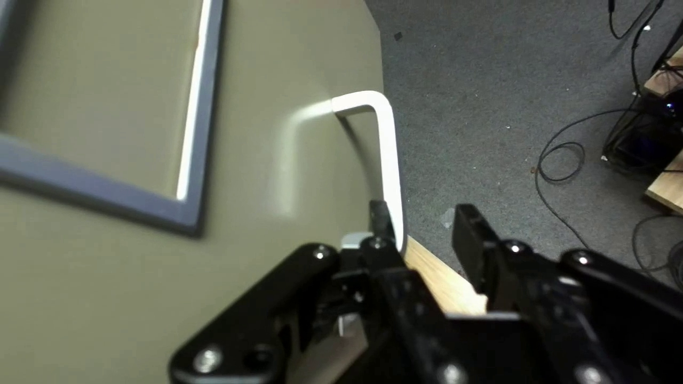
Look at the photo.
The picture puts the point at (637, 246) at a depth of 1.07 meters.
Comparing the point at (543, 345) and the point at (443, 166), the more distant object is the point at (443, 166).
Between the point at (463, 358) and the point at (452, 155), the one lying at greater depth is the point at (452, 155).
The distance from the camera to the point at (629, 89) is 1.21 meters.
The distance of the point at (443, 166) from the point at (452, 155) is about 0.05 meters.
